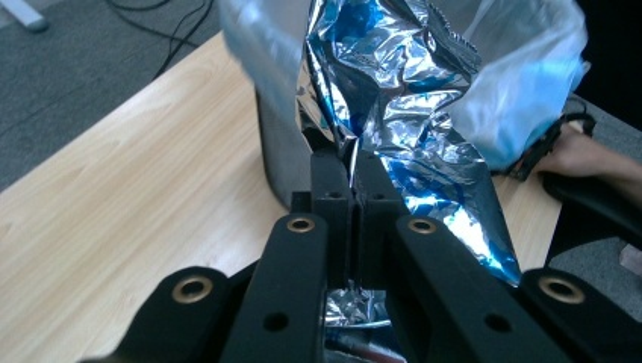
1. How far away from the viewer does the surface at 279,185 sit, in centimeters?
Close to 39.1 cm.
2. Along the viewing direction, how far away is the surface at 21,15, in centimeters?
Approximately 121.1 cm.
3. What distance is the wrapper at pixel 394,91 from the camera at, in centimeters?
13.2 cm from the camera.
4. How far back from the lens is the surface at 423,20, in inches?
That's 5.5 in.
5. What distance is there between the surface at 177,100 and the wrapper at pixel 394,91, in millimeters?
418 mm or so.
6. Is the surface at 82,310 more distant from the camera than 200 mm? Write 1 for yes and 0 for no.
1
